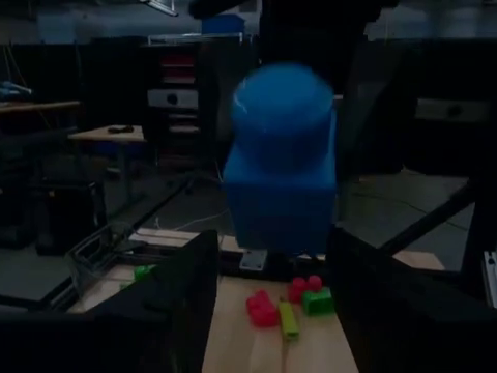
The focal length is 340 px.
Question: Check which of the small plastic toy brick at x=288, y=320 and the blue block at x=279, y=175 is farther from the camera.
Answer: Looks like the small plastic toy brick.

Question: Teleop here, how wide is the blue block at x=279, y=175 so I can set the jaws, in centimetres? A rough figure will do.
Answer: Best guess: 3 cm.

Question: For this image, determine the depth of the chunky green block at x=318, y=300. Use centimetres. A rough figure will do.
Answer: I'd say 58 cm.

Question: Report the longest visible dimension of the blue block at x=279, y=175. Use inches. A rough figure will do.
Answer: About 2 in.

